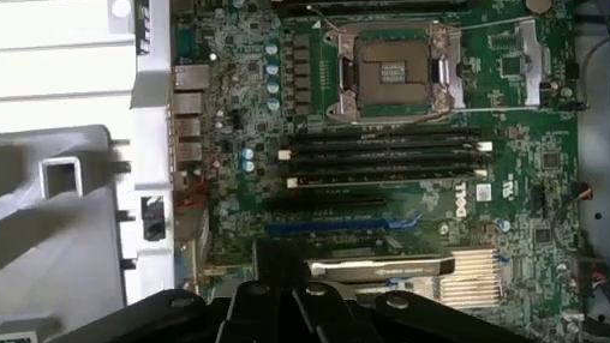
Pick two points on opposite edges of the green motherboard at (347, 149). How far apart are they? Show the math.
Actual span ≈ 29.0 cm
Opposite edges: (200, 151), (577, 146)
Span in the image = √((577 − 200)² + (151 − 146)²) = 377 px
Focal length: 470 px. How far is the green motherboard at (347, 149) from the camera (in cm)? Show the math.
Distance = focal length × actual span / span in the image = 470 × 29.0 / 377 = 36.2 cm
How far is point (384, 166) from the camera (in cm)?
34.8
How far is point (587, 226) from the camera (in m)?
0.373
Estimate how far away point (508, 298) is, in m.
0.363
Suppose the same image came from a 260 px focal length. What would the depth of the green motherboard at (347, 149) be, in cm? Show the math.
Distance = focal length × actual span / span in the image = 260 × 29.0 / 377 = 20.0 cm
